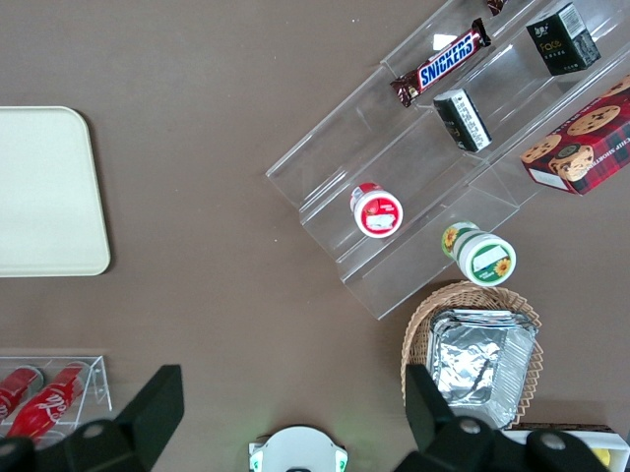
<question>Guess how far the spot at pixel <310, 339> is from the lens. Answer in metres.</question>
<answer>Approximately 0.680 m.</answer>
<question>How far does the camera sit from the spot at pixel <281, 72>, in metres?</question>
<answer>Close to 0.550 m.</answer>
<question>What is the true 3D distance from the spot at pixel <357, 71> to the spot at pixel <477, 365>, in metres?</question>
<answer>approx 0.507 m</answer>
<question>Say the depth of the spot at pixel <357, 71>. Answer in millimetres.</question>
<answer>554 mm from the camera.</answer>
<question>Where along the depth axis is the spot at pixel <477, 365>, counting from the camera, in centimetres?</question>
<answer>Looks like 65.4 cm.</answer>
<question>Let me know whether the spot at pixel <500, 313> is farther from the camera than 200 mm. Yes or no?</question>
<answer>Yes</answer>
